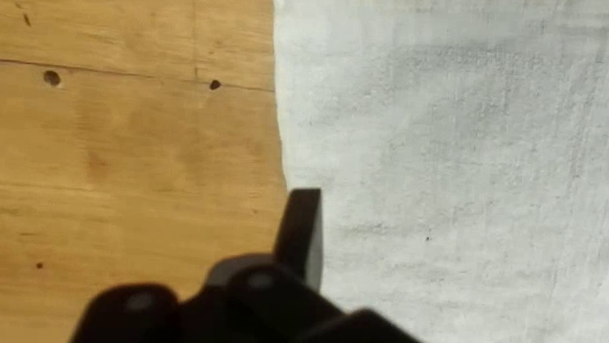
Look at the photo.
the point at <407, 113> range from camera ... 35 centimeters
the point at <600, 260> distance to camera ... 37 centimeters
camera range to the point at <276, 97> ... 36 centimeters
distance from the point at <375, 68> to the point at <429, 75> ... 3 centimeters
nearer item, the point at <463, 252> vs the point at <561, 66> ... The point at <561, 66>
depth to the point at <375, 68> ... 34 centimeters
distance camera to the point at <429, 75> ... 34 centimeters
